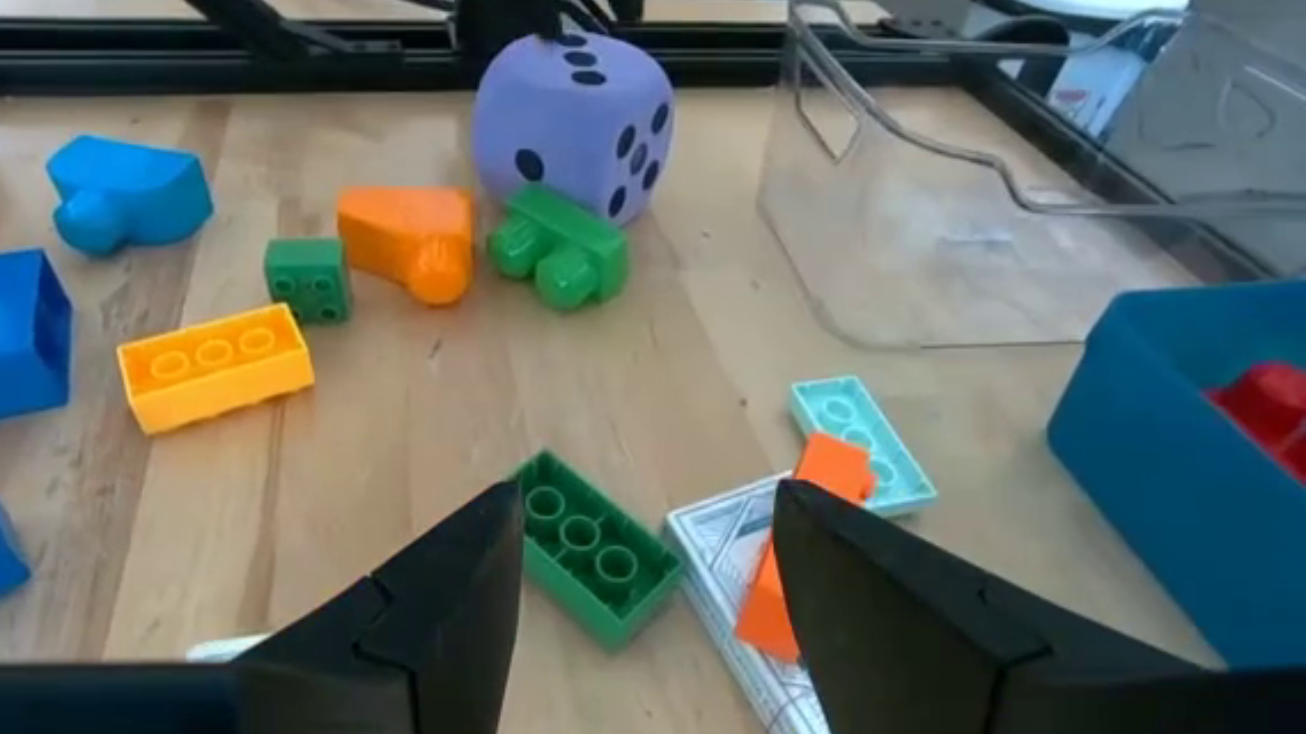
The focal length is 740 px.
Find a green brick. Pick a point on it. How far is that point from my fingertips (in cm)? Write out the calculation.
Where the fingertips would meet: at (648, 509), depth ≈ 10.9 cm
Green brick: at (595, 547), depth ≈ 23.9 cm
Forward = object depth - fingertip depth = 23.9 - 10.9 = 13.0 cm
Right of the fingertips ≈ -0.4 cm
Down from the fingertips ≈ 3.4 cm
Straight-line distance = √(forward² + right² + down²) = √(13.0² + (-0.4)² + 3.4²) = 13.4 cm
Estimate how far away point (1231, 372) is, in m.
0.319
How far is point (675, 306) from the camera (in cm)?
36.1
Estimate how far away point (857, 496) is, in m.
0.223
